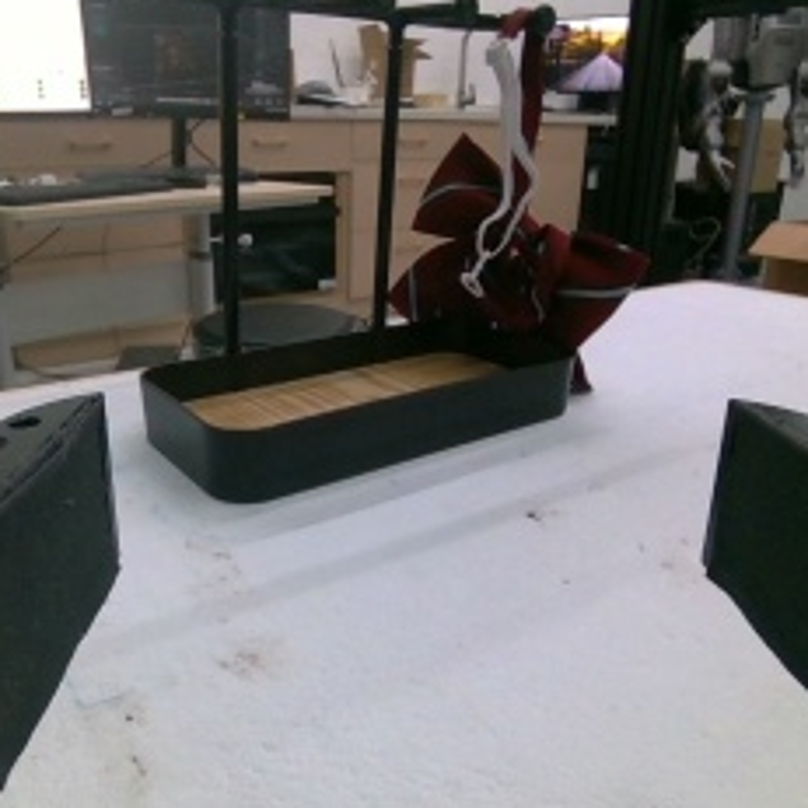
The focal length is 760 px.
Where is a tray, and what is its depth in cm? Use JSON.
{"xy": [257, 435], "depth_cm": 28.1}
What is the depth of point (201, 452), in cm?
29.1
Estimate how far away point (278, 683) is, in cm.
19.7
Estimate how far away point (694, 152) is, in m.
3.494
